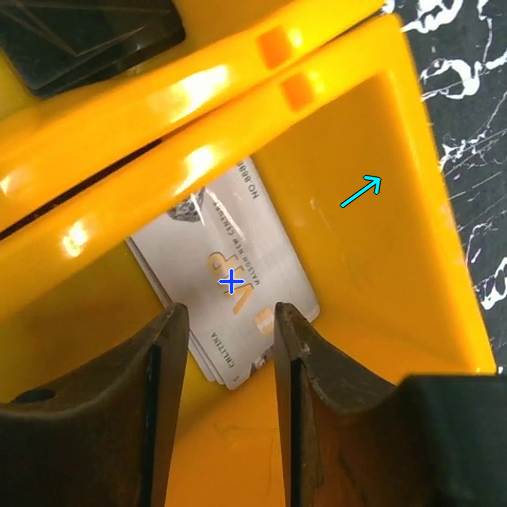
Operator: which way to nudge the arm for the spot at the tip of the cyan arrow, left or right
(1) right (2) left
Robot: (1)
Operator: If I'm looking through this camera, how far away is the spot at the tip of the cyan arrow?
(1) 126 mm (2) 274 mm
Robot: (1)
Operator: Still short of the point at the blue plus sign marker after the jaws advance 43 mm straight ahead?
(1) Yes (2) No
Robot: (2)
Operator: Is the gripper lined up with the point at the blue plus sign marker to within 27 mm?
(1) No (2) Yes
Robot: (2)
